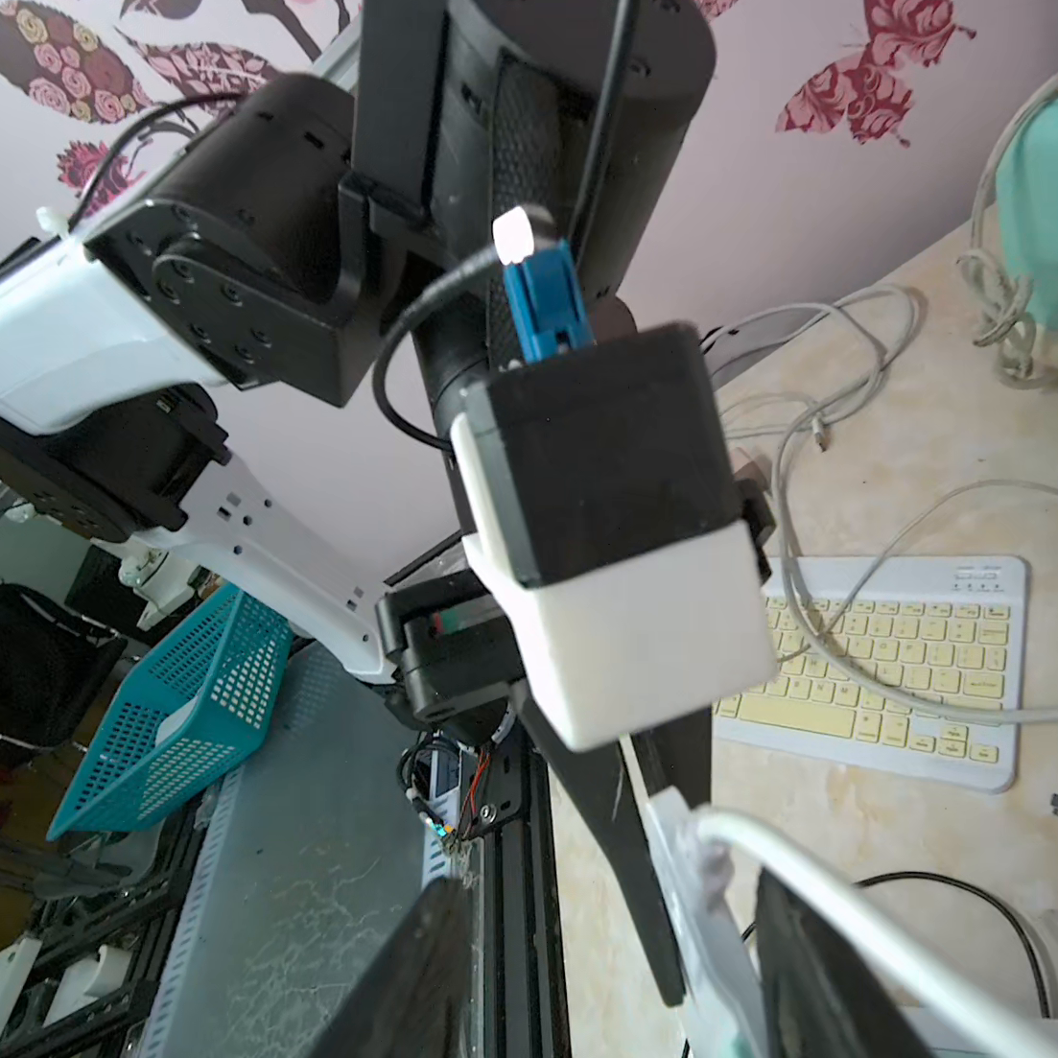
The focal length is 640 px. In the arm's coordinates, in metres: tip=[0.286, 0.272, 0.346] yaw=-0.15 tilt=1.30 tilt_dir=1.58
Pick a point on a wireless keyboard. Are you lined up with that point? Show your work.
Wireless keyboard: pixel (930, 628)
Where the gripper would land if it went straight down: below the image
Error right in the image ≈ 0.066 m
Error up in the image ≈ 0.243 m
Image right, in the arm's axes = (cos(yaw), sin(yaw)) = (cos(-0.15), sin(-0.15)) = (0.989, -0.149)
Image up, in the arm's axes = (-sin(yaw), cos(yaw)) = (0.149, 0.989)
Move = error right · image right + error up · image up = 0.066 · (0.989, -0.149) + 0.243 · (0.149, 0.989) = (0.101, 0.230) m
Goal = tip + move = (0.286, 0.272) + (0.101, 0.230) = (0.387, 0.502) m
Distance to move = √(0.101² + 0.230²) = 0.251 m
Lined up (within 0.02 m)? 0.251 ≥ 0.02, so no
